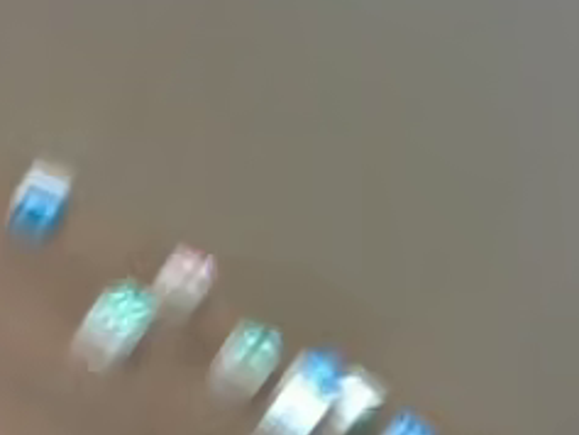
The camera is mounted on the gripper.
range to the surface at (409,235) (inches)	25.2
the surface at (563,402) minus the surface at (184,370) depth (inches)	7.3
the surface at (357,238) z distance from camera (inches)	25.1
the surface at (538,358) camera range (inches)	27.0
closer to viewer the surface at (221,301) vs the surface at (54,416)	surface at (54,416)
distance between the surface at (538,358) and the surface at (563,402) (inches)	2.1
the surface at (184,370) distance from the surface at (54,416) (inches)	5.2
